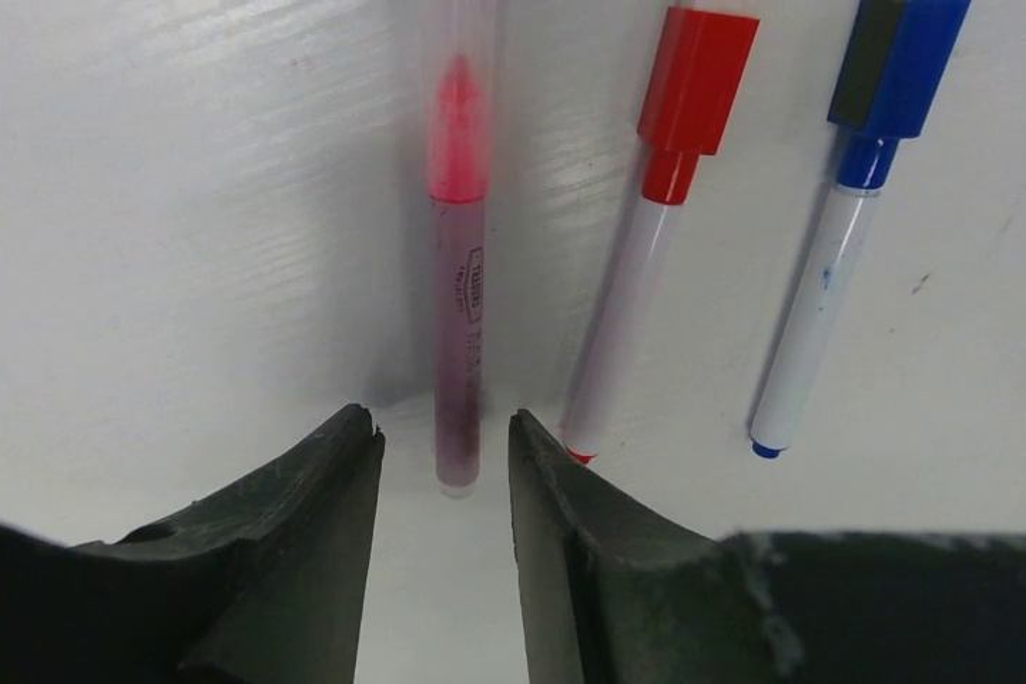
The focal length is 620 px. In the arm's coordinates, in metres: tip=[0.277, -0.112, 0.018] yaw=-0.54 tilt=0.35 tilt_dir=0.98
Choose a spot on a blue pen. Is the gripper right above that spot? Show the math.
Blue pen: pixel (907, 29)
Spot straight below the gripper: (440, 410)
Offset right in the image ~ 0.081 m
Offset up in the image ~ 0.084 m
Image right, in the arm's axes = (cos(yaw), sin(yaw)) = (cos(-0.54), sin(-0.54)) = (0.858, -0.514)
Image up, in the arm's axes = (-sin(yaw), cos(yaw)) = (0.514, 0.858)
Move = offset right * image right + offset up * image up = 0.081 * (0.858, -0.514) + 0.084 * (0.514, 0.858) = (0.113, 0.030) m
New position = tip + move = (0.277, -0.112) + (0.113, 0.030) = (0.390, -0.082) m
Distance to move = sqrt(0.113**2 + 0.030**2) = 0.117 m
Lined up (within 0.02 m)? 0.117 >= 0.02, so no
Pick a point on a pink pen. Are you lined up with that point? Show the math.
Pink pen: pixel (458, 36)
Spot straight below the gripper: (440, 410)
Offset right in the image ~ 0.004 m
Offset up in the image ~ 0.082 m
Image right, in the arm's axes = (cos(yaw), sin(yaw)) = (cos(-0.54), sin(-0.54)) = (0.858, -0.514)
Image up, in the arm's axes = (-sin(yaw), cos(yaw)) = (0.514, 0.858)
Move = offset right * image right + offset up * image up = 0.004 * (0.858, -0.514) + 0.082 * (0.514, 0.858) = (0.046, 0.068) m
New position = tip + move = (0.277, -0.112) + (0.046, 0.068) = (0.323, -0.044) m
Distance to move = sqrt(0.046**2 + 0.068**2) = 0.082 m
Lined up (within 0.02 m)? 0.082 >= 0.02, so no
